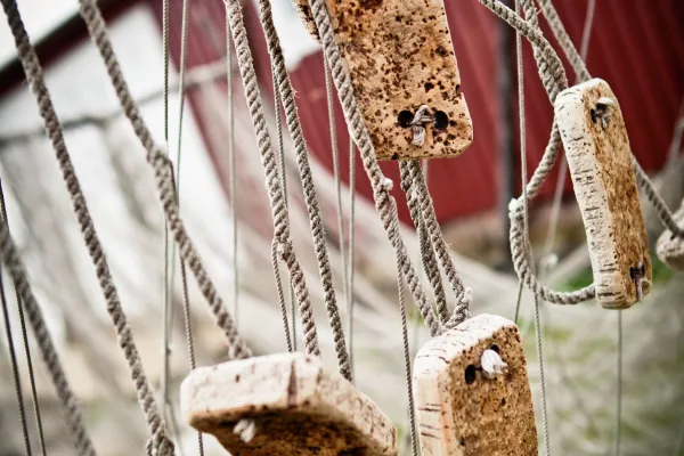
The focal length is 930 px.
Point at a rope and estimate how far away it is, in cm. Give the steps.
Position in the image: (351, 250)
Endpoints: (351, 140), (351, 375)
Span in pixels = 375 - 140 = 235 px
True span ≈ 15.7 cm
Distance from the camera = focal length * true span / span in pixels = 930 * 15.7 / 235 = 62.1 cm
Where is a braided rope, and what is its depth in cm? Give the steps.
Position in the image: (424, 243)
Endpoints: (401, 161), (446, 320)
Span in pixels = sqrt((446 - 401)^2 + (320 - 161)^2) = 165 px
True span ≈ 8.5 cm
Distance from the camera = focal length * true span / span in pixels = 930 * 8.5 / 165 = 47.9 cm
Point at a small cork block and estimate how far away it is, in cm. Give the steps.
Position in the image: (605, 193)
Endpoints: (583, 83), (628, 307)
Span in pixels = sqrt((628 - 583)^2 + (307 - 83)^2) = 228 px
True span ≈ 11.6 cm
Distance from the camera = focal length * true span / span in pixels = 930 * 11.6 / 228 = 47.3 cm
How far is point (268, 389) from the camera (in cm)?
37.9
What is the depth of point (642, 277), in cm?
49.0
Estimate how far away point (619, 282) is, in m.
0.47
